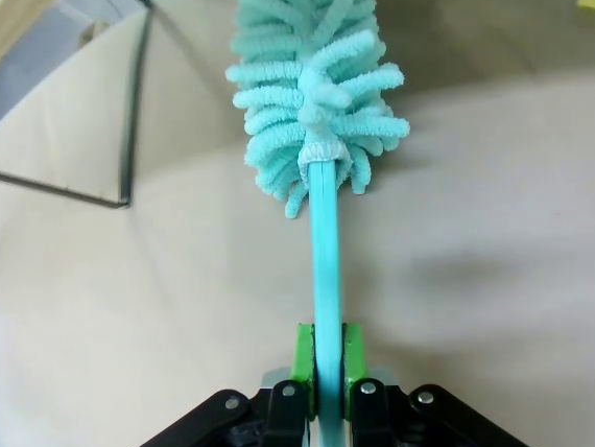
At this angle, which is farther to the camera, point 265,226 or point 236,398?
point 265,226

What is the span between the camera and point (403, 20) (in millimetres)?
193

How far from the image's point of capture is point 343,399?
0.115m

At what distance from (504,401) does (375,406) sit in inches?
3.91

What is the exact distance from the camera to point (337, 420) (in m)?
0.117

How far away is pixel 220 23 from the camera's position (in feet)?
0.829

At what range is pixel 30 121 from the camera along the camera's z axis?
37.1 centimetres

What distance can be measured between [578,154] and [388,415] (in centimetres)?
15.2

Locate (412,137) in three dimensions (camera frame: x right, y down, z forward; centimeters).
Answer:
(5.8, -4.4, 18.2)

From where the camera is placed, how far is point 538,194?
0.499ft

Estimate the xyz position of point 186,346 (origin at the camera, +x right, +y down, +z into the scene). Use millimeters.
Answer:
(-71, 77, 223)

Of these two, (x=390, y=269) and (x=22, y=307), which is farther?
(x=22, y=307)

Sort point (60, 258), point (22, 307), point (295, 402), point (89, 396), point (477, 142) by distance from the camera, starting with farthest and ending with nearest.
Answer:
point (22, 307), point (60, 258), point (89, 396), point (477, 142), point (295, 402)

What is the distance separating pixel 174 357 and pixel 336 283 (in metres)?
0.150

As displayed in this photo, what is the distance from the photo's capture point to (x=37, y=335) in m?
0.308

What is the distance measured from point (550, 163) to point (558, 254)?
0.044 metres

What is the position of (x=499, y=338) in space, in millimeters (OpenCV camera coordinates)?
(93, 53, 151)

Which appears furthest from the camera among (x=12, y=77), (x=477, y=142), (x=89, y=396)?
(x=12, y=77)

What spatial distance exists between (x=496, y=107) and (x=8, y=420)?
602 millimetres

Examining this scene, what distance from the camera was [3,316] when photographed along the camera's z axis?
13.80 inches

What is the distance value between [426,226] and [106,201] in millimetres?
231

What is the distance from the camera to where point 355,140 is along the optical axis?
147mm

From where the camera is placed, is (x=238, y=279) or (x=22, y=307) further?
(x=22, y=307)
